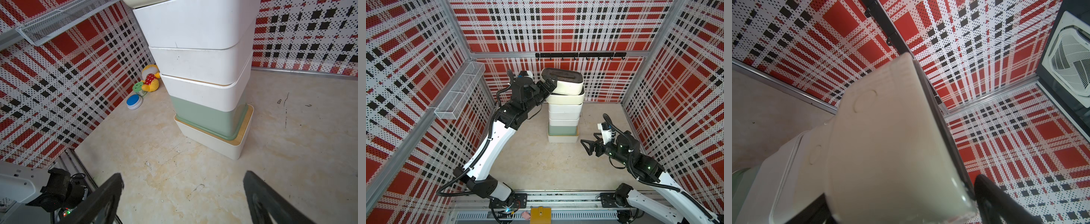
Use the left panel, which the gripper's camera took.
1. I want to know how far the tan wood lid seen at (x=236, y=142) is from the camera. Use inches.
roughly 12 in
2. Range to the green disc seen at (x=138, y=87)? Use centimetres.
roughly 70 cm
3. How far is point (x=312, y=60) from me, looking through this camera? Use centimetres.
roughly 48 cm
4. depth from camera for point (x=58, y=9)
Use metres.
roughly 0.49 m
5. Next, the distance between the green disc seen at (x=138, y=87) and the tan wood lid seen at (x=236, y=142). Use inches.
roughly 23 in
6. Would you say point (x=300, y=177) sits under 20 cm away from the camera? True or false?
false
